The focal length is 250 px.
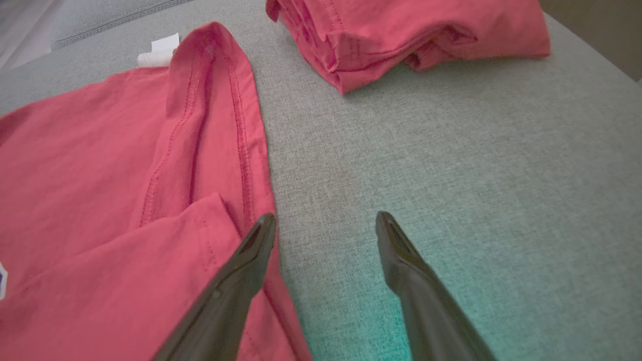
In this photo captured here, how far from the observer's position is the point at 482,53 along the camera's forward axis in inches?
5.45

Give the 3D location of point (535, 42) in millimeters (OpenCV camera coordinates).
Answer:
(137, -101, 150)

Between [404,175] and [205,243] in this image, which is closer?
[205,243]

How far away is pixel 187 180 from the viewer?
13.1 cm

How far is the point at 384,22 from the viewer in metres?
0.139

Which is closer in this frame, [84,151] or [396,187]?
[396,187]

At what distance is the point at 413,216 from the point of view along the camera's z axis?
0.118 meters

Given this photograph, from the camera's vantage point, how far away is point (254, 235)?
92mm

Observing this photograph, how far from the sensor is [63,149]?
5.93 inches

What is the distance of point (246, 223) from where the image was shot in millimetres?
121

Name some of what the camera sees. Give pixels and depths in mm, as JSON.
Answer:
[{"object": "red garment", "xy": [100, 165], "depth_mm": 140}, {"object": "white tag", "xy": [159, 51], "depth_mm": 189}]

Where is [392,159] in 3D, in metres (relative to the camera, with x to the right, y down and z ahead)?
(0.038, -0.022, 0.132)

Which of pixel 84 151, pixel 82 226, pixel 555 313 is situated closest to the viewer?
pixel 555 313

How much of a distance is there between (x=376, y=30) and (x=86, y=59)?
0.856 feet

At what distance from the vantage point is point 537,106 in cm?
14.2

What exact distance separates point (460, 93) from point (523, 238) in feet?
0.300

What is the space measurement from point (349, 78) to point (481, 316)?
0.447 ft

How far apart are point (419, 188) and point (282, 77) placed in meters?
0.116
